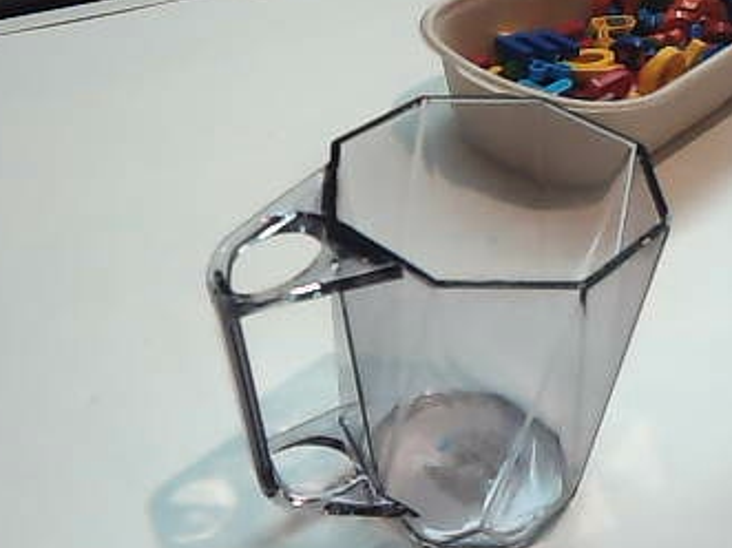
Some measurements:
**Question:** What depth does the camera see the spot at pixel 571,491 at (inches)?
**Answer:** The camera sees the spot at pixel 571,491 at a depth of 10.7 inches.

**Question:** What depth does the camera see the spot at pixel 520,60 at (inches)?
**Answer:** The camera sees the spot at pixel 520,60 at a depth of 17.0 inches.

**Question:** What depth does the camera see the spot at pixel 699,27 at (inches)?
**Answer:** The camera sees the spot at pixel 699,27 at a depth of 17.6 inches.

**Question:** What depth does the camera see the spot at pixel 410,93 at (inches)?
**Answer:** The camera sees the spot at pixel 410,93 at a depth of 18.2 inches.

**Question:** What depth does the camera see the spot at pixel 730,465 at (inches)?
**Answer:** The camera sees the spot at pixel 730,465 at a depth of 11.6 inches.

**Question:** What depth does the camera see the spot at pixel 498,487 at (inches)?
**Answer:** The camera sees the spot at pixel 498,487 at a depth of 10.1 inches.

